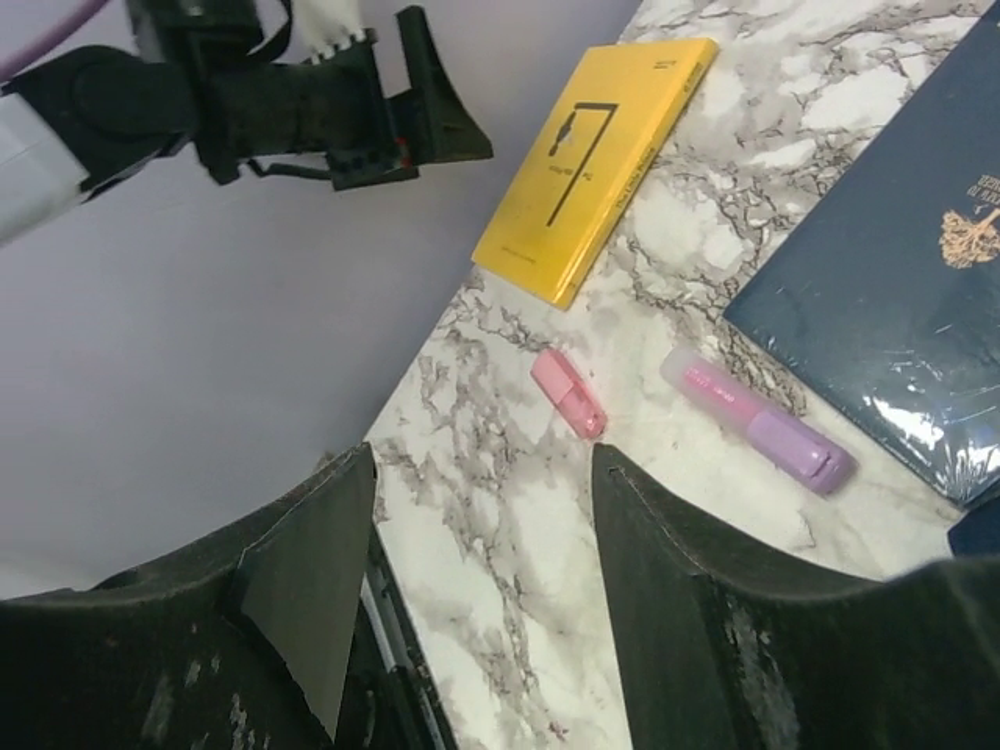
**Question:** Check the distance from my fingertips to the purple highlighter.
**Answer:** 19.8 cm

**Question:** How far ahead of the fingertips, along the approach axis, is the pink eraser?
**Answer:** 17.7 cm

**Question:** Fingertips to the navy book at pixel <907, 297>: how far?
**Answer:** 21.9 cm

**Question:** Tell me the sideways offset of the pink eraser relative to the end effector.
**Answer:** 5.0 cm to the right

**Question:** Give me the side offset to the yellow book at pixel <602, 149>, measured from the fingertips.
**Answer:** 8.3 cm to the right

**Question:** How far off is the yellow book at pixel <602, 149> from whoever took this picture?
**Answer:** 47.3 cm

